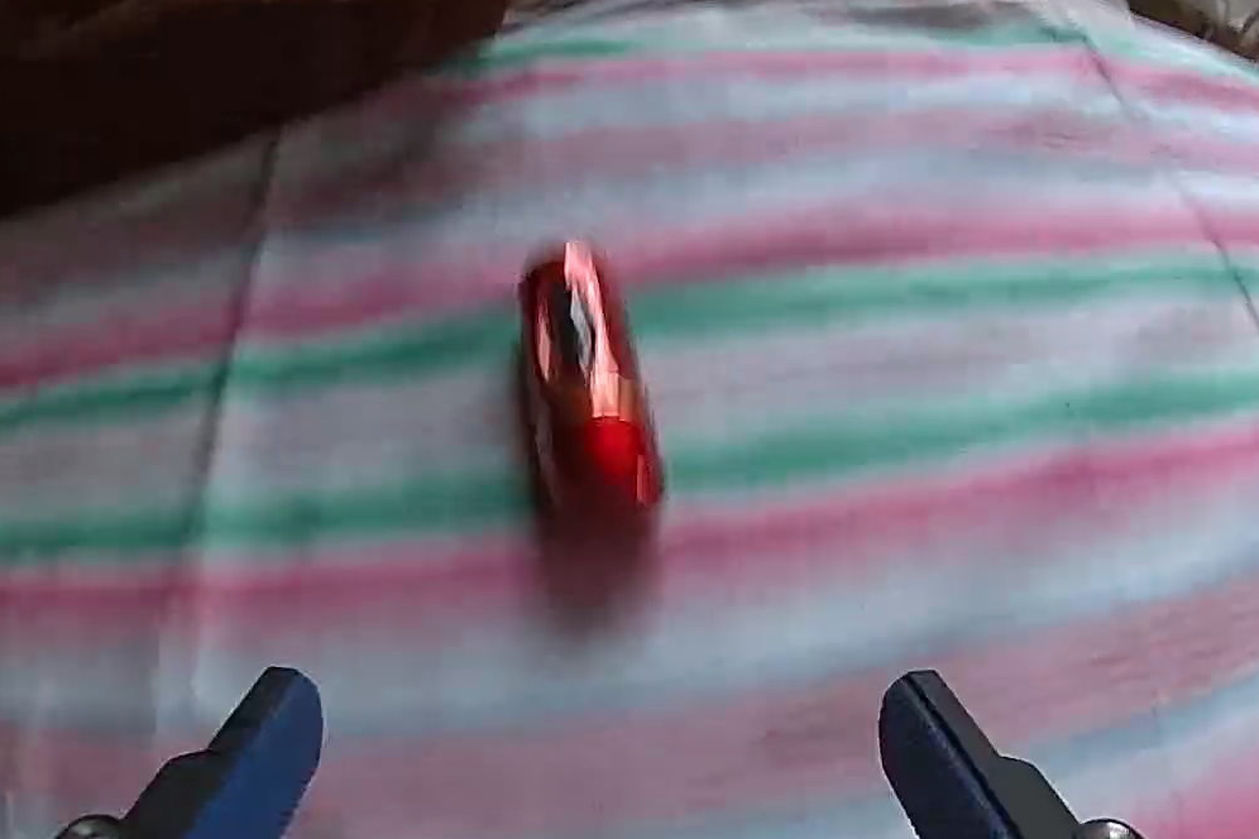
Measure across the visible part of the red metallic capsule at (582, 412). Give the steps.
True size ≈ 7.3 cm
Edges: (547, 253), (612, 544)
Size in pixels = √((612 - 547)² + (544 - 253)²) = 298 px
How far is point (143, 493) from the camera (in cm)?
18.6
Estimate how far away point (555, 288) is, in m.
0.182
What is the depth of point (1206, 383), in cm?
17.9
